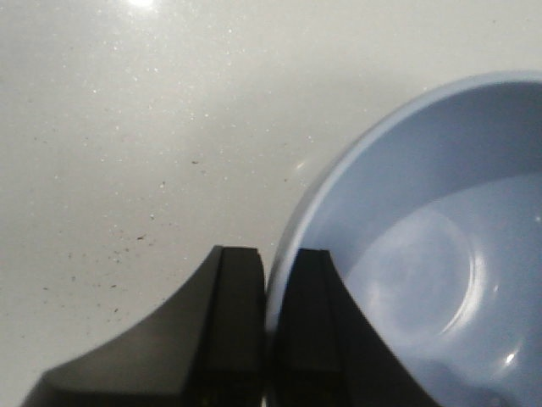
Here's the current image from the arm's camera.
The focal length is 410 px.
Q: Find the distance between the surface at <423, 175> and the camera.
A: 5.6 in
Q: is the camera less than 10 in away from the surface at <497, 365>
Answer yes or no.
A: Yes
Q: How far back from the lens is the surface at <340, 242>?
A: 5.6 in
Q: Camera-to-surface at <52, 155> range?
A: 6.4 in
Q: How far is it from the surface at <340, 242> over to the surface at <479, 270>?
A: 2.2 in
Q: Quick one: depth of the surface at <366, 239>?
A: 5.9 in
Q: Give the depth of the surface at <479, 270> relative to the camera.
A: 6.1 in
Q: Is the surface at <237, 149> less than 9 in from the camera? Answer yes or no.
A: Yes
